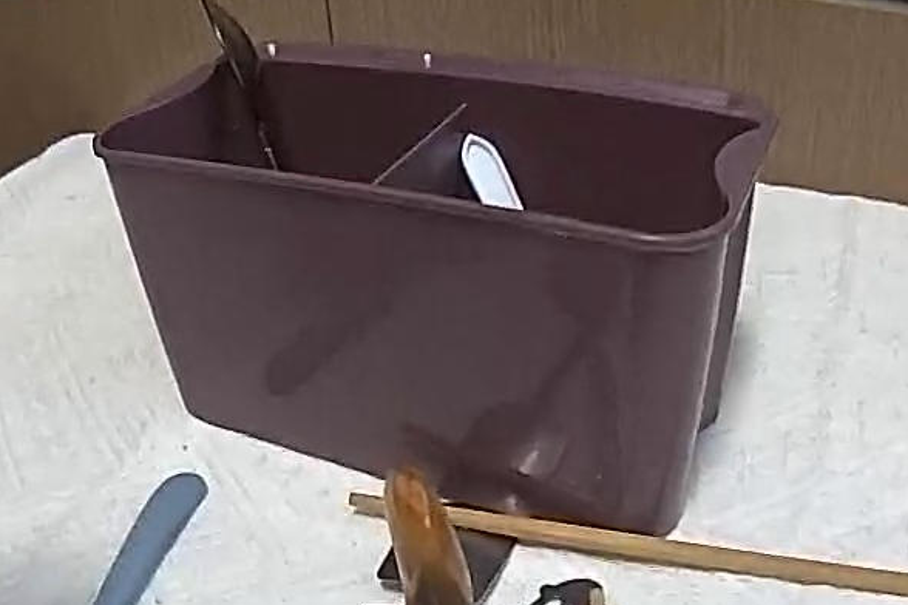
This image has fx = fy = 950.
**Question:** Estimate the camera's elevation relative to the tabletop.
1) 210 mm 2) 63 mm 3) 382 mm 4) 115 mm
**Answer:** 1)

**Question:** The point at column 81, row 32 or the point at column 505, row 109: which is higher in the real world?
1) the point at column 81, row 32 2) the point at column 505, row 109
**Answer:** 2)

